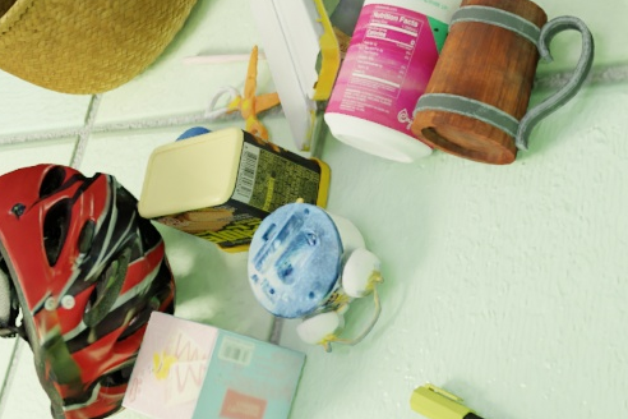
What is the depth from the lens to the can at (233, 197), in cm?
99.4
